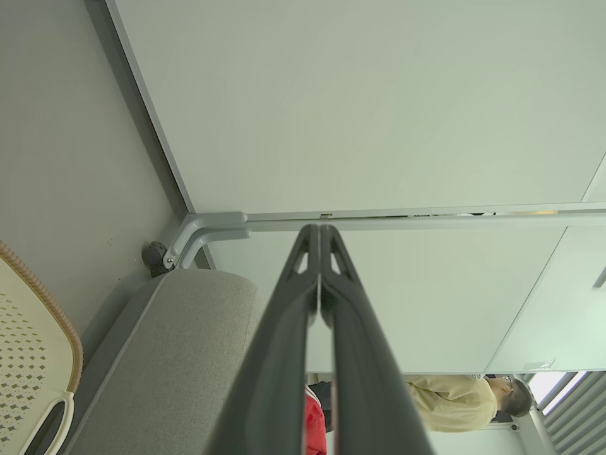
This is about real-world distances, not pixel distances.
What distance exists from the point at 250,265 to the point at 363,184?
0.501 metres

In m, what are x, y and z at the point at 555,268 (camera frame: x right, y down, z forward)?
(0.889, 0.144, 1.044)

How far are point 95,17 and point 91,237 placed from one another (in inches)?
19.17

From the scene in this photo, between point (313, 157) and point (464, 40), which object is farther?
point (313, 157)

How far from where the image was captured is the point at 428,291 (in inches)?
45.48

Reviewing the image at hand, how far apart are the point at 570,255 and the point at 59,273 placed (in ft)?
4.691

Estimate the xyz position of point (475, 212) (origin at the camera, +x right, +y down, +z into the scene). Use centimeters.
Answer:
(51.9, -4.5, 90.7)

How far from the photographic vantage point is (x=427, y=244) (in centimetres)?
100.0

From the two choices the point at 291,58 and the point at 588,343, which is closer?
the point at 291,58

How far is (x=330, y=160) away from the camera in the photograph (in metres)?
0.819

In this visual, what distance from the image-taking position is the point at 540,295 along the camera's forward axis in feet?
3.752

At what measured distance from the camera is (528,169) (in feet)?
2.617

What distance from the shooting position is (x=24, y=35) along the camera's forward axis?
0.502 metres

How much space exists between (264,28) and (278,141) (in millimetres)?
253

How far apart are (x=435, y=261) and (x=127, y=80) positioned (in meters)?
1.065

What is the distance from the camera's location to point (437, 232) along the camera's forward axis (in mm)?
966

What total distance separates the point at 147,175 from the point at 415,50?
2.424 feet

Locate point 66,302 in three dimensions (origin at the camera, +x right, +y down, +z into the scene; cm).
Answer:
(-45.3, 14.4, 59.5)

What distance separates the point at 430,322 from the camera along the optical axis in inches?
50.65

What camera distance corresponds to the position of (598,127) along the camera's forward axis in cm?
70.6

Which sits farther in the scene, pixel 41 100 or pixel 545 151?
pixel 545 151

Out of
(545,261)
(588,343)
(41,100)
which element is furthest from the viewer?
(588,343)

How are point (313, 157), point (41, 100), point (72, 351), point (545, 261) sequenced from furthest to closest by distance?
1. point (545, 261)
2. point (313, 157)
3. point (41, 100)
4. point (72, 351)
